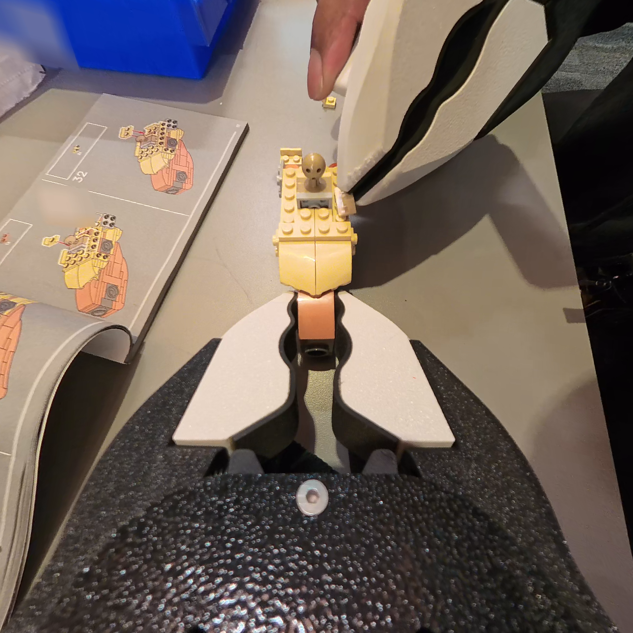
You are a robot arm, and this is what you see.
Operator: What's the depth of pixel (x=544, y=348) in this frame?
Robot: Around 0.154 meters.
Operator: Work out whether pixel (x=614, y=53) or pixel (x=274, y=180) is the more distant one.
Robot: Pixel (x=614, y=53).
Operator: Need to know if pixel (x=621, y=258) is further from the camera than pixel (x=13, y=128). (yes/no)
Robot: No.
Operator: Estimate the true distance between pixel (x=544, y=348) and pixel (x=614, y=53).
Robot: Around 2.506 meters.
